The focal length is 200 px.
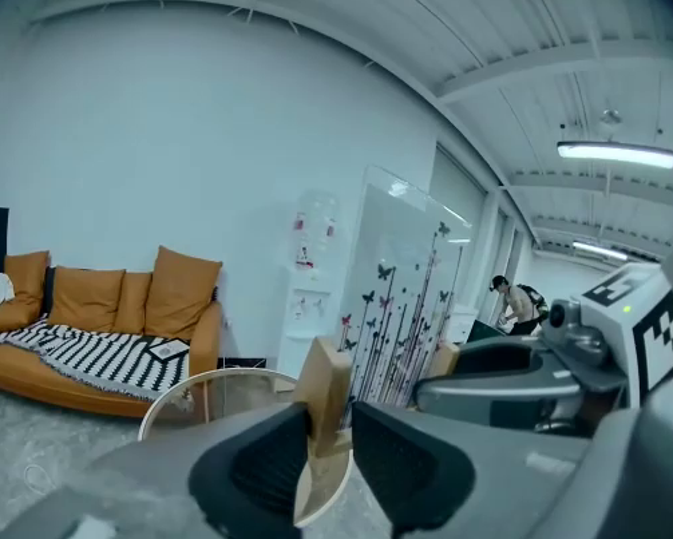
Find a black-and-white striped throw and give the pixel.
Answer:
(76,355)

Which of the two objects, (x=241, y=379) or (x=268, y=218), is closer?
(x=241, y=379)

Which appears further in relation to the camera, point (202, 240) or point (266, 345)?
point (266, 345)

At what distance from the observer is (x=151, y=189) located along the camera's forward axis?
33.93 inches

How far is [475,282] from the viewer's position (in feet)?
8.408

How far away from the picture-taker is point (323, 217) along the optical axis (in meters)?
1.120

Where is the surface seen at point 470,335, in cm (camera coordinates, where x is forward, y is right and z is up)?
(198.5, 152.6, -69.5)

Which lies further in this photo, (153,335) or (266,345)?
(266,345)

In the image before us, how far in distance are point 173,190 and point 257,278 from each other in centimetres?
73.4

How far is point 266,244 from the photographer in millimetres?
1232

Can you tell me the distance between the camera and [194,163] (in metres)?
0.961

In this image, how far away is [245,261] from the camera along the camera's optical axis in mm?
1183

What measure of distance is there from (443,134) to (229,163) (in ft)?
6.647

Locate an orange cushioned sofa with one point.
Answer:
(91, 305)

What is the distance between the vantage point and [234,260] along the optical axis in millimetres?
1150

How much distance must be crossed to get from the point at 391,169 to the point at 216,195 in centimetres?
130.9

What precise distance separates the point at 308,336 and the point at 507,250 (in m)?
3.696

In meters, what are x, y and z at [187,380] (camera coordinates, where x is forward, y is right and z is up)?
(0.508, -0.499, -0.360)

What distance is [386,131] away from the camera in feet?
4.950
